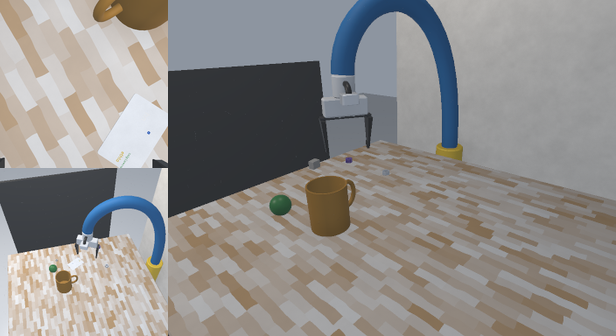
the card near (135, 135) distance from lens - 22.3 cm
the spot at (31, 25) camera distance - 22.0 cm
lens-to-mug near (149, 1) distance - 15.7 cm
